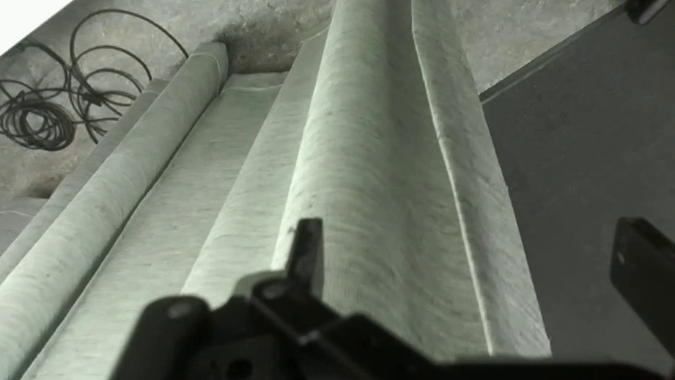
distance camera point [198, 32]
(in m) 1.52 m
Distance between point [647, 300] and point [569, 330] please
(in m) 2.05 m
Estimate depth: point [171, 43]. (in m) 1.54 m
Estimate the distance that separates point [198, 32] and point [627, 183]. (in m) 1.35 m
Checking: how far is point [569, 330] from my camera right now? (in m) 1.97 m
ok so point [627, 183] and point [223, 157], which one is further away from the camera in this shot point [627, 183]
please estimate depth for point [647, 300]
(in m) 0.14 m
